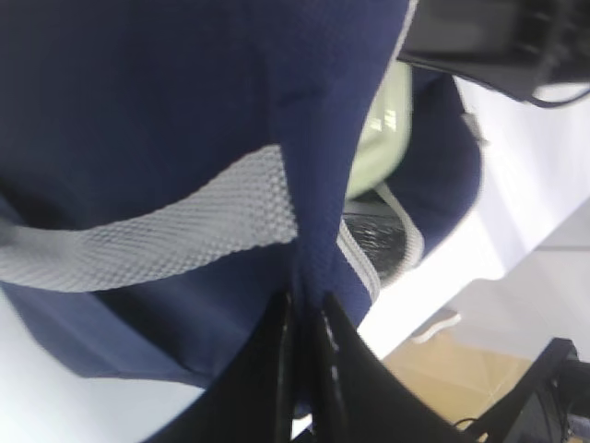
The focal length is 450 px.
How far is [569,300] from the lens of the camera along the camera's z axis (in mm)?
1090

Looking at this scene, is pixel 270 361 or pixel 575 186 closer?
pixel 270 361

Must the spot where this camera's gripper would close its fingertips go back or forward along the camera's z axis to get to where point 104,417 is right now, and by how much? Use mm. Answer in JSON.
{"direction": "forward", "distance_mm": 167}

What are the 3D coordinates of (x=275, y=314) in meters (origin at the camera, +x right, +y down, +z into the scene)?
(-0.004, 0.024, 0.101)

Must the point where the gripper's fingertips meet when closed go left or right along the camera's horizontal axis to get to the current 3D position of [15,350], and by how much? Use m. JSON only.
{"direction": "left", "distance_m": 0.163}

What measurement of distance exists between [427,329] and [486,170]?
3.777ft

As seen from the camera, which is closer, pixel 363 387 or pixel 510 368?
pixel 363 387

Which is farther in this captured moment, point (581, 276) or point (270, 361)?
point (581, 276)

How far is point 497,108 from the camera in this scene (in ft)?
1.769

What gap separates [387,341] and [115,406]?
24.0 cm

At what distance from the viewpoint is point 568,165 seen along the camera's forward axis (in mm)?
625

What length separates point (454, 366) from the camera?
1.680 meters

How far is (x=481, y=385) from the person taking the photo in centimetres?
174.7

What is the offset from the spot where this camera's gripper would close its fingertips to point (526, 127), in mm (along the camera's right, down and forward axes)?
(287, -133, 452)

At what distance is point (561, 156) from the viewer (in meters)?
0.616

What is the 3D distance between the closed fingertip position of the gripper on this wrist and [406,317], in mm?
343

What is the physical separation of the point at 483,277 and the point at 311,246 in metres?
0.461

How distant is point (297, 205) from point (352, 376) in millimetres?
40

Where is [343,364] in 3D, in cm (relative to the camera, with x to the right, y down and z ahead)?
(0.9, 2.9, 8.2)

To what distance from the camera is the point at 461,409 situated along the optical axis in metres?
1.686

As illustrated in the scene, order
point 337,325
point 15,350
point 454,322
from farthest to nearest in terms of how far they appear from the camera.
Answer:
1. point 454,322
2. point 15,350
3. point 337,325

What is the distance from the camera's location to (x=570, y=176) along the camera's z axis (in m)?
0.627

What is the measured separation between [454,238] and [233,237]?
419 millimetres

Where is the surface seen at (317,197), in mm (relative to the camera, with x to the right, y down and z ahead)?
(5, -2, 105)

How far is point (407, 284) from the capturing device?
0.441m

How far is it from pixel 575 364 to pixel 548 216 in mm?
200

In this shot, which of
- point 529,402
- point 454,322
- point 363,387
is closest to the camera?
point 363,387
